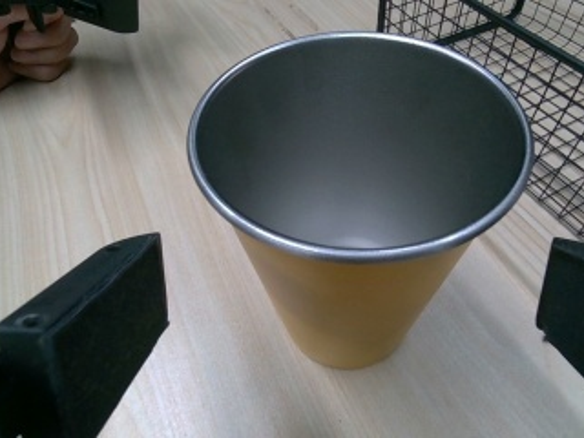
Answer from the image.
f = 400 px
Which object lies further away from the lens, the cup at column 360, row 194 or the spot at column 148, row 112? Answer in a sentence.
My answer is the spot at column 148, row 112.

Where along the depth axis is the spot at column 522, row 364, counting from the camera? Roughly is fine. Tell me briefly.
Somewhere near 0.17 m.

What's the distance from my viewpoint to the spot at column 61, row 203? Roughly is fine. Tell me briefly.
Depth: 0.24 m.

If you stretched a string from the spot at column 391, row 199 straight to the spot at column 422, row 126, how long would it be? Roughly is fine. Tell me briefly.
Roughly 0.04 m.

When you look at this picture and think about how far things are from the camera, which would you say is nearer, the spot at column 422, row 126 or the spot at column 194, row 329? Answer in a sentence.
That's the spot at column 422, row 126.

What's the depth of the spot at column 134, row 338 in this frame? Roughly is fine. Answer in a sentence.
It's roughly 0.08 m from the lens.

what is distance between the cup at column 360, row 194 and the spot at column 194, row 329
Roughly is fine. Tell me briefly.
Estimated: 0.10 m.

What is the depth value of the spot at column 391, row 199? Roughly is fine. Tell me briefly.
About 0.16 m.

